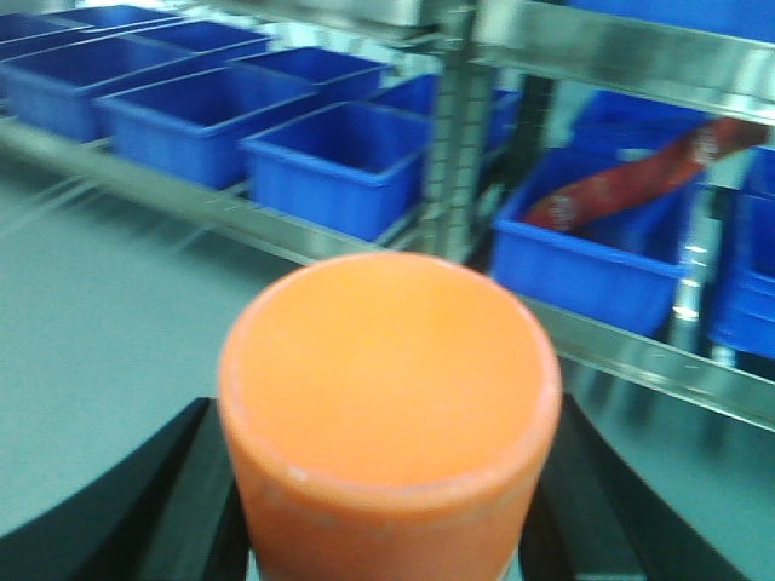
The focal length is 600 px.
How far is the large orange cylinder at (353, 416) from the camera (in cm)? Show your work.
True span ≈ 4.8 cm
Endpoints: (220, 416), (558, 416)
Span in pixels = 558 − 220 = 338 px
Distance = focal length × true span ÷ span in pixels = 600 × 4.8 ÷ 338 = 8.5 cm
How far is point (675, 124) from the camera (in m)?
1.451
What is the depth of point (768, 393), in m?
1.091
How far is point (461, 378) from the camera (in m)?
0.090
